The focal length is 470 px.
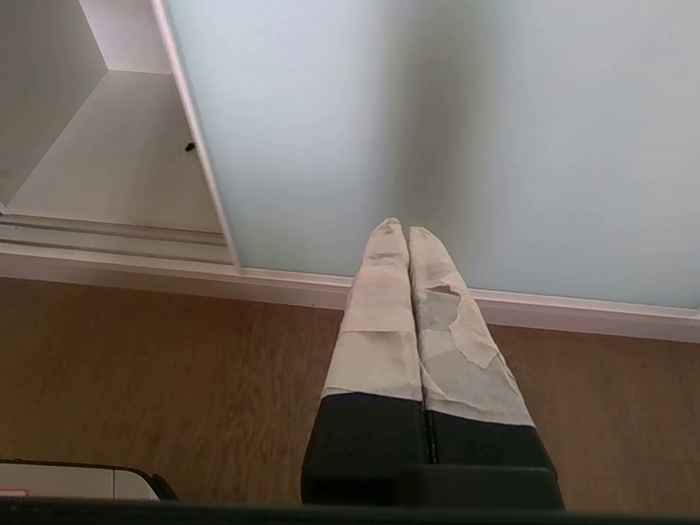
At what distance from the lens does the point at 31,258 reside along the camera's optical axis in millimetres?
840

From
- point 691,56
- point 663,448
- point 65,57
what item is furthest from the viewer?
point 65,57

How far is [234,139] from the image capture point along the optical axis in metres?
0.59

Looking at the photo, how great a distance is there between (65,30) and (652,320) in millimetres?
1289

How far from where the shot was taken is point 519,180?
60.8 cm

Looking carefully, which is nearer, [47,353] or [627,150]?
[627,150]

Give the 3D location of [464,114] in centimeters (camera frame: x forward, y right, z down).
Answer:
(53.4, 13.0, -16.9)

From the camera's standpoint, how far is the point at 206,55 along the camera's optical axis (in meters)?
0.51

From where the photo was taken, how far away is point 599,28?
0.45 m

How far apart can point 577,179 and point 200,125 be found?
1.577ft

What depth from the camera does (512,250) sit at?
72.1 cm

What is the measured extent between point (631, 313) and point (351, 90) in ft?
2.04

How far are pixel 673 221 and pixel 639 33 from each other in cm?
31.3

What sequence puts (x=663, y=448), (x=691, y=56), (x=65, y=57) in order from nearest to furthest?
(x=691, y=56) < (x=663, y=448) < (x=65, y=57)

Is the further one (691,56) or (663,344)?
(663,344)

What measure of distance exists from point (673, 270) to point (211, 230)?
78.6 centimetres

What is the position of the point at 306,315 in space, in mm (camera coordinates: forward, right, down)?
(852, -80, 96)

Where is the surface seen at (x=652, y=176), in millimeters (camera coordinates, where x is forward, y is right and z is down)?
(583, 381, -109)

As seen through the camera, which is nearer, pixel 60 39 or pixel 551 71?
pixel 551 71

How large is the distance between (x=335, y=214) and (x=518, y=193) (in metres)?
0.26

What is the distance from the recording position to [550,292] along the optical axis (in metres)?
0.80

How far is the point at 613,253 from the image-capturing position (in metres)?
0.71

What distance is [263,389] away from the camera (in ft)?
2.53
